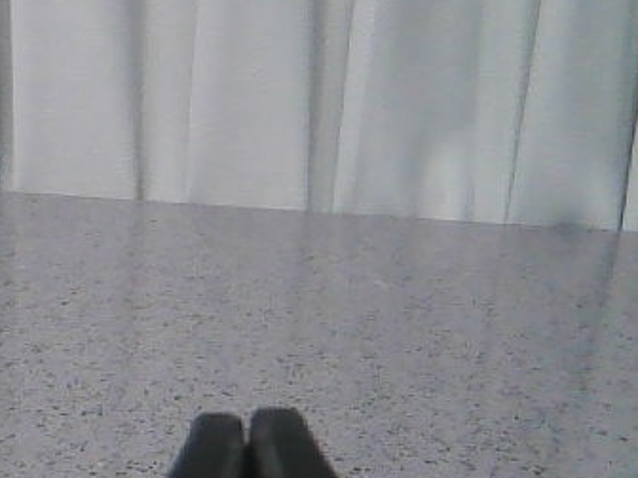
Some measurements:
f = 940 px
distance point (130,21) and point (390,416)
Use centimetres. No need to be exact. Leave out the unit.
43

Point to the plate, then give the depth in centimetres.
Not in the image.

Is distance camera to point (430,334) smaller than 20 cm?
No.

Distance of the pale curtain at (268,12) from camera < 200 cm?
Yes.

